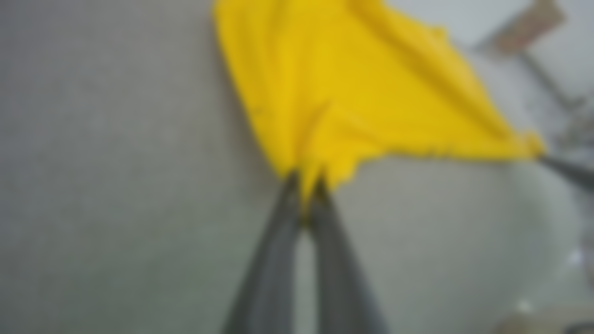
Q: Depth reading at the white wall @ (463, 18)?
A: 119.3 cm.
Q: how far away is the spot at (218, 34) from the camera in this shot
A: 17.9 cm.
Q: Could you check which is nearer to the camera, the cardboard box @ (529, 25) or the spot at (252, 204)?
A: The spot at (252, 204).
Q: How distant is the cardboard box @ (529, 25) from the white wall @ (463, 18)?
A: 158.3 cm.
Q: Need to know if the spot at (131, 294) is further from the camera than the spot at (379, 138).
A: No.
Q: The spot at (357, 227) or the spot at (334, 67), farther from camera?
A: The spot at (334, 67).
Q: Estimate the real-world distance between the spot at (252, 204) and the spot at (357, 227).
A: 8.3 cm.
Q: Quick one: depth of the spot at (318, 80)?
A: 20.3 cm.
